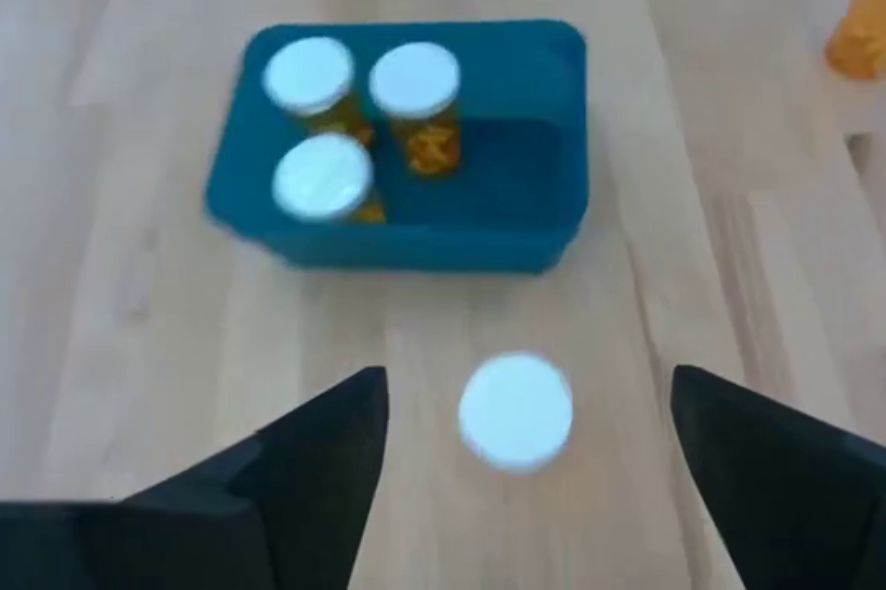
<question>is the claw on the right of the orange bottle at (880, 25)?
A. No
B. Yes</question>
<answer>A</answer>
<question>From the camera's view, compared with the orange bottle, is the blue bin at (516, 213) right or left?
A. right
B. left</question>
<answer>B</answer>
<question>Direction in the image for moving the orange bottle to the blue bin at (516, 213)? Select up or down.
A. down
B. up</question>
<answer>A</answer>
